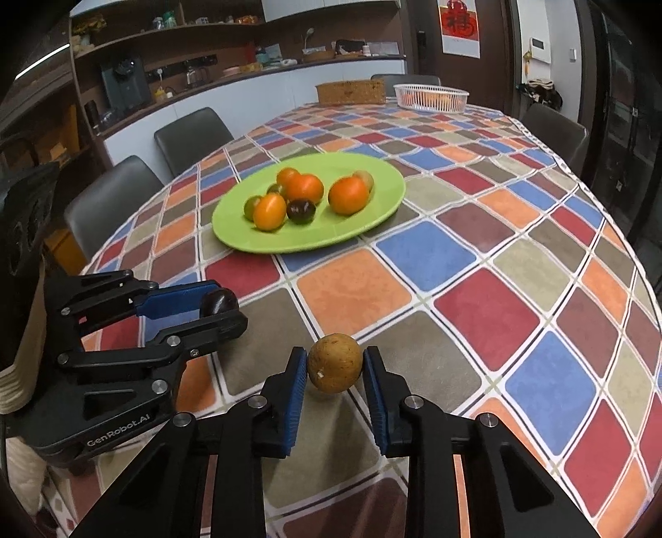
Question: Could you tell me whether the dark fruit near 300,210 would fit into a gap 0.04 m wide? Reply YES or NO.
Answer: YES

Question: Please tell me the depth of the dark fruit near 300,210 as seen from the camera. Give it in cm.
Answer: 22.9 cm

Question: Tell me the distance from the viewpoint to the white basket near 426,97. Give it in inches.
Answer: 23.4 in

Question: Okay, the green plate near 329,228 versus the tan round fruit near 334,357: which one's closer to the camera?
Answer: the tan round fruit

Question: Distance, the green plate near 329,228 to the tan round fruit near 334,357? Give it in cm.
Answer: 13.7 cm

